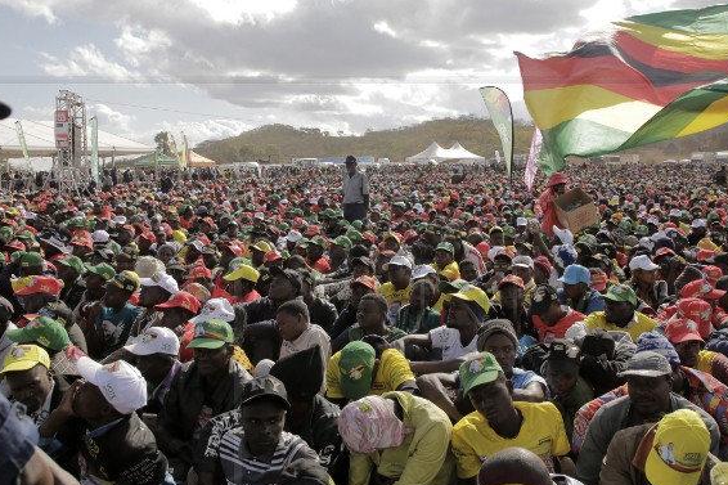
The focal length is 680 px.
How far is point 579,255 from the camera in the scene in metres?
8.66

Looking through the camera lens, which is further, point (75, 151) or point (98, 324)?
point (75, 151)

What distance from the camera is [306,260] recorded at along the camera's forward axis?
1006 cm

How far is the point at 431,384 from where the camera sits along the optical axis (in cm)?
445

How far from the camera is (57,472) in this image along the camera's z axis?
1.41 metres

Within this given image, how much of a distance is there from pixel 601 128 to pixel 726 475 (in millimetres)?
5748

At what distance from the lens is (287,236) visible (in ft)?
41.2

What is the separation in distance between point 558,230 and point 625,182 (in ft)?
115

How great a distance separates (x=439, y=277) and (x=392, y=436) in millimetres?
4316

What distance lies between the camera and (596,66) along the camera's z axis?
25.7ft

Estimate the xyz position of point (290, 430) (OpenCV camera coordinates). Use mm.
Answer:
(-449, 1138, 4145)

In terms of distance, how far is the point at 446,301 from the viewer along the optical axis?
22.3 ft

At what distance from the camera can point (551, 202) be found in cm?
967

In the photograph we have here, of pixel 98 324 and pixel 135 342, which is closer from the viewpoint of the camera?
pixel 135 342

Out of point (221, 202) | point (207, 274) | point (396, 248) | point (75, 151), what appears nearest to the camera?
point (207, 274)

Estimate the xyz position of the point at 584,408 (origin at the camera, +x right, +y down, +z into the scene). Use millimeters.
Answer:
(1309, 985, 4082)

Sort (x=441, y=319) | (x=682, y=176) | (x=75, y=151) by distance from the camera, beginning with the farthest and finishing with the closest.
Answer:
(x=682, y=176), (x=75, y=151), (x=441, y=319)

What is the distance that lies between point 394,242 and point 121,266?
408 centimetres

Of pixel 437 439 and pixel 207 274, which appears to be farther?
pixel 207 274

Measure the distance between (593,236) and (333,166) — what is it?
63896mm

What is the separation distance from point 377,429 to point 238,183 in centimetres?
3851

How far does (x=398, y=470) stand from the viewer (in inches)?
155

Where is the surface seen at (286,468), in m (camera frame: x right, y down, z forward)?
(-0.34, 0.98, 2.97)
